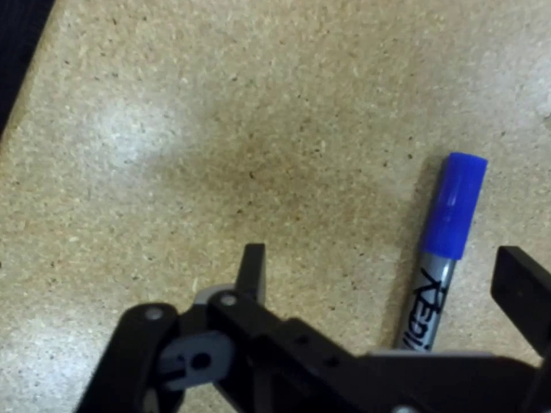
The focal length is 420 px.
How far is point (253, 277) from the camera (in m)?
0.129
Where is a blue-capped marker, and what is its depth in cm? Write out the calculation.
Pixel: (450, 217)
Edges: (420, 247), (460, 258)
Span in pixels = √((460 − 420)² + (258 − 247)²) = 41 px
Real span ≈ 1.7 cm
Distance from the camera = focal length × real span ÷ span in pixels = 420 × 1.7 ÷ 41 = 17.4 cm
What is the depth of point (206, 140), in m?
0.177
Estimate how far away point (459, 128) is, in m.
0.197
